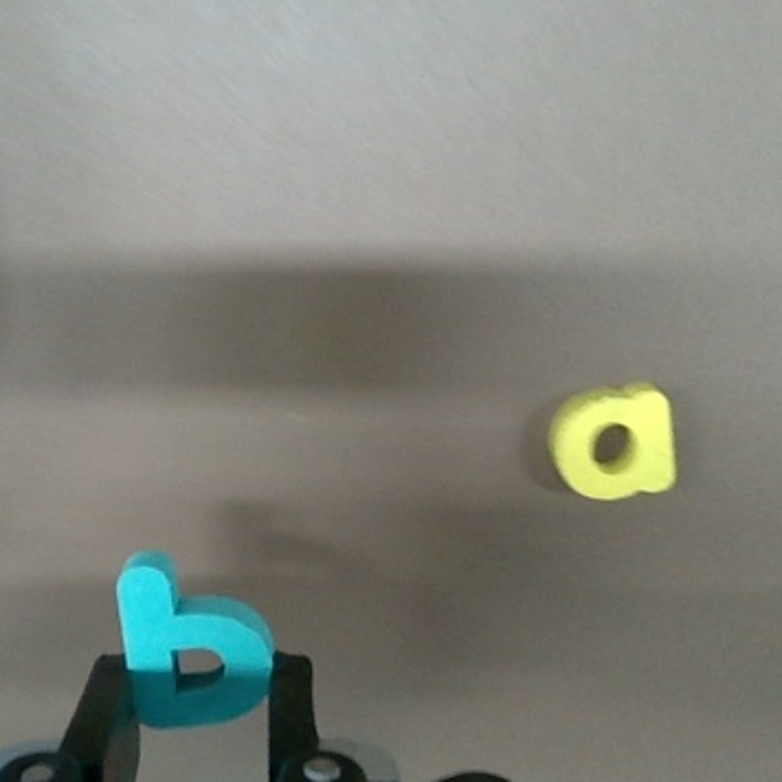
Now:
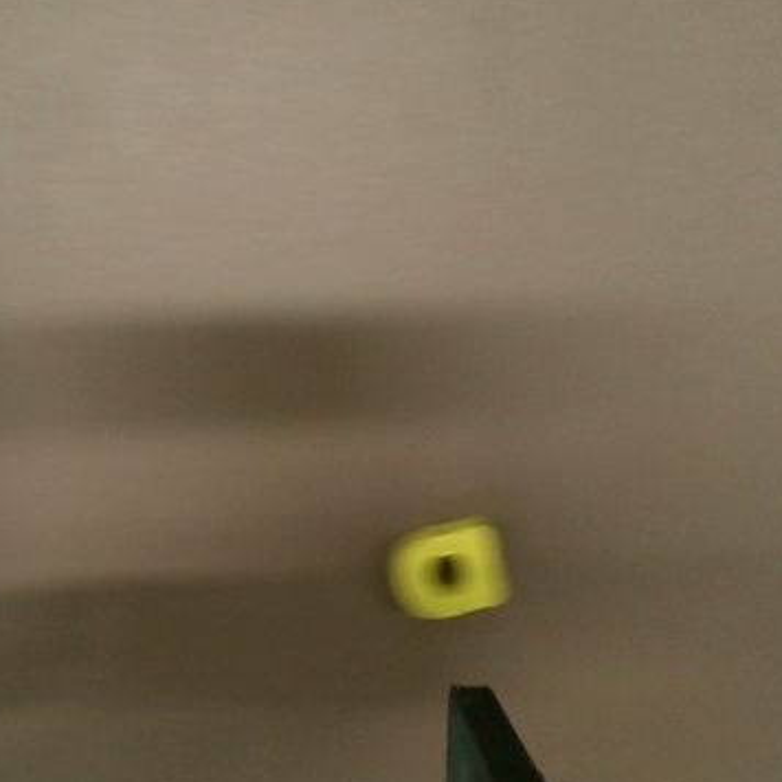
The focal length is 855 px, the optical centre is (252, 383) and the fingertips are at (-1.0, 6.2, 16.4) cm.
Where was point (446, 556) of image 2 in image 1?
[616, 425]
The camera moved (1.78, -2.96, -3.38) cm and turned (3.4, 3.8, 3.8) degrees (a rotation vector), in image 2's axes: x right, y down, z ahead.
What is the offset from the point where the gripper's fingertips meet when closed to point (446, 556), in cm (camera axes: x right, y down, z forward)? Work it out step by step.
In image 1: (616, 425)
Lens distortion: small
Corrected for the turn = (616, 425) rotated by (-3.4, -3.8, -3.8) degrees = (556, 452)
Disparity in x = 556 - 446 = 110 px
Pixels from centre = 556 - 252 = 304 px
Depth = (focal length × move right - pixels from centre × move ahead) / disparity = (855 × 1.78 - 304 × (-3.38)) / 110 = (1521.9 - (-1027.52)) / 110 = 2549.42 / 110 = 23.2 cm
Right of the camera = (x - centre x) × depth / focal length = (446 - 252) × 23.2 / 855 = 5.3 cm
Down from the camera = (y - centre y) × depth / focal length = (556 - 383) × 23.2 / 855 = 4.7 cm
Offset = (right, down, depth) - fingertips = (5.3, 4.7, 23.2) - (-1.0, 6.2, 16.4) = (6.3, -1.5, 6.8) cm
Between the fingers? no
